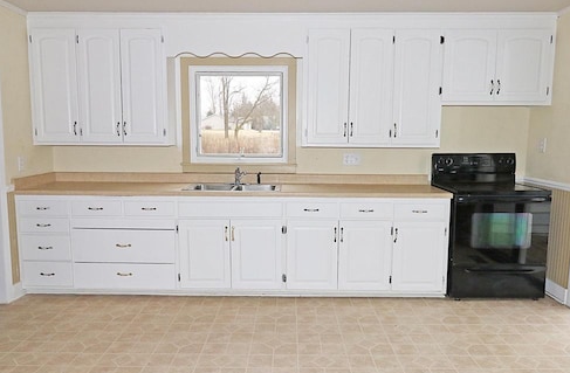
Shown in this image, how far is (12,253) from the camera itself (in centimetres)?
354

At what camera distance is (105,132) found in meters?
3.80

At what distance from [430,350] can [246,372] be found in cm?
120

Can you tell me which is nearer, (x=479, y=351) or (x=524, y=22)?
(x=479, y=351)

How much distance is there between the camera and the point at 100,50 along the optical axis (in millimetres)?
3720

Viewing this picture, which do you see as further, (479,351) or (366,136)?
(366,136)

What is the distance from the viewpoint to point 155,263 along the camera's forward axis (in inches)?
142

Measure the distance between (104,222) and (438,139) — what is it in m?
2.95

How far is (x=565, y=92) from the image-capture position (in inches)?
143

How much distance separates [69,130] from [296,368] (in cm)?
282

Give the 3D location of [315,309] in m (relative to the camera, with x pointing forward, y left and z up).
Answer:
(3.46, -0.24, -0.98)

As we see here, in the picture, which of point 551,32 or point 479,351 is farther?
point 551,32

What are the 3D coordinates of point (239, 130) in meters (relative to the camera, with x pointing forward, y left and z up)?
(4.14, 0.44, 0.54)

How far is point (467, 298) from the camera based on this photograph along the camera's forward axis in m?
3.68

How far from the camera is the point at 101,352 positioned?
2732mm

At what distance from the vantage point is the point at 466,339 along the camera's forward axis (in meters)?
2.98

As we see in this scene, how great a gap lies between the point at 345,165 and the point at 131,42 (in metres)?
2.23

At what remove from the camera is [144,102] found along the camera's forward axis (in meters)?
3.78

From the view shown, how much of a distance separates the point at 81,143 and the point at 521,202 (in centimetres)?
378

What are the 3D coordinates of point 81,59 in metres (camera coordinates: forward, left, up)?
(3.73, 1.78, 1.11)

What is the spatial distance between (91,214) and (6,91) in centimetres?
120
